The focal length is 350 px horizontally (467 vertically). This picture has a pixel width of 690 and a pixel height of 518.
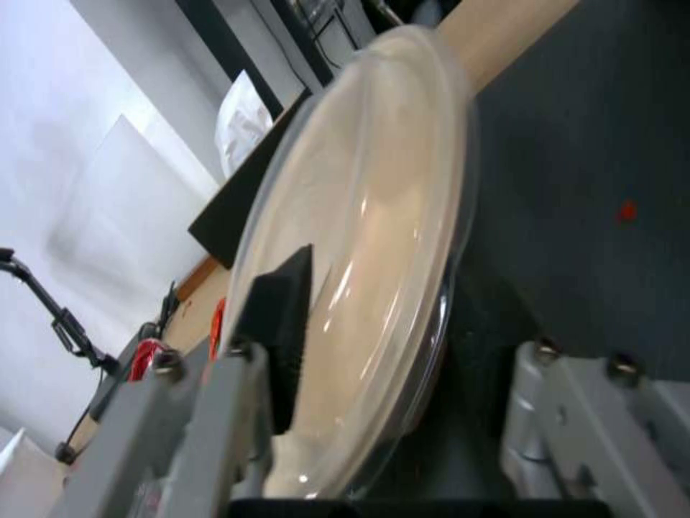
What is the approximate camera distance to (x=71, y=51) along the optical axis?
519 millimetres

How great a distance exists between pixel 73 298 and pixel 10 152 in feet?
0.807

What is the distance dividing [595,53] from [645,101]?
0.063 m

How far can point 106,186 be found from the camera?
1.879ft

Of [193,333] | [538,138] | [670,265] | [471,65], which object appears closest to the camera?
[670,265]

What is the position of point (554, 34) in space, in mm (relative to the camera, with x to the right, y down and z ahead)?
(163, -134, 271)

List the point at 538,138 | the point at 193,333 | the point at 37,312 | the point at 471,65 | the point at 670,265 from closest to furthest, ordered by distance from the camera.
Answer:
the point at 670,265
the point at 538,138
the point at 471,65
the point at 193,333
the point at 37,312

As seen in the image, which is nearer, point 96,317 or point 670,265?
point 670,265

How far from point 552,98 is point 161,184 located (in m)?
0.562

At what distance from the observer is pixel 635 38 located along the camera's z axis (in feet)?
0.677

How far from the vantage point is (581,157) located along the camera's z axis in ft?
0.607

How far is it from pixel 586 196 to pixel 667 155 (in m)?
0.032

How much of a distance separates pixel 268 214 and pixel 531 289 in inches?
5.52

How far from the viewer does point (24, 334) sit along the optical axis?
78.9 cm

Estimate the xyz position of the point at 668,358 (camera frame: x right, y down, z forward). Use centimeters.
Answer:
(10.7, 2.4, 11.5)

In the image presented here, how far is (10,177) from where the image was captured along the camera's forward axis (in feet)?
2.016

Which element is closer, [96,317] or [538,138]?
[538,138]

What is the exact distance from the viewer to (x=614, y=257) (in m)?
0.145

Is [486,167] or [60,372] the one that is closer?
[486,167]

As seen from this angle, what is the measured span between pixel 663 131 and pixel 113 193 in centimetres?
68.5

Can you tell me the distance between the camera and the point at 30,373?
852 mm

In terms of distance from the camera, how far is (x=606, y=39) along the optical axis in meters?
0.224

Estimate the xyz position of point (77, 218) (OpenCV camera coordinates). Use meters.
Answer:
(-0.511, -0.061, 0.648)
